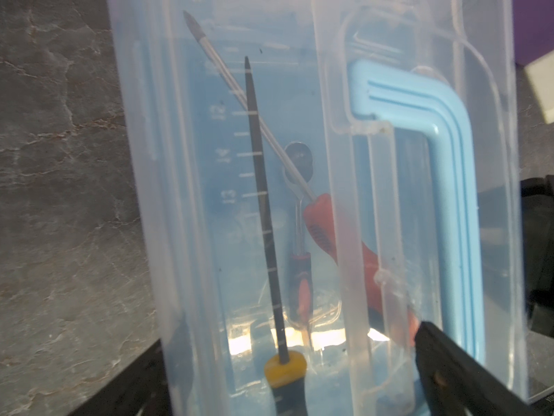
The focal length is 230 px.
**Question:** 70 millimeters — is the spot at pixel (43, 84) closer than that to the camera? Answer yes or no.
**Answer:** no

**Question:** What's the distance to the spot at pixel (527, 153) from the camera position, in mm?
**Answer:** 259 millimeters

**Question:** Compare the depth of the spot at pixel (428, 137) and the spot at pixel (506, 396). Which is farther?
**Answer:** the spot at pixel (428, 137)

